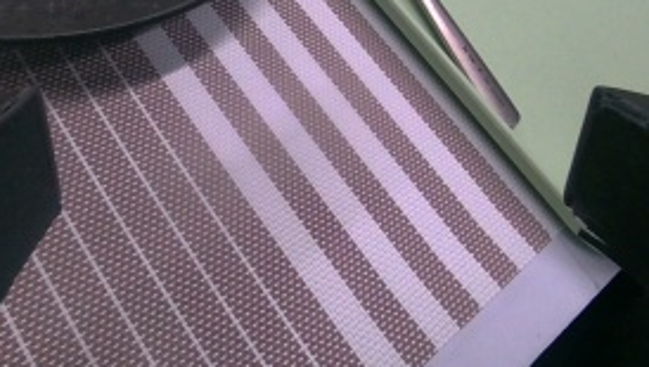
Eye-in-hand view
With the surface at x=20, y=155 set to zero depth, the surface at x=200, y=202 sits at 93 mm.
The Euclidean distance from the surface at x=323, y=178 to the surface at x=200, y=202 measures 44 mm.
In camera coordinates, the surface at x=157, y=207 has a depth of 160 mm.
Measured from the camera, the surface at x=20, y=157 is 72 mm away.
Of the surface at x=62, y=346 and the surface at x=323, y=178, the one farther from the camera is the surface at x=323, y=178.
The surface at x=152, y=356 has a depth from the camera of 144 mm.
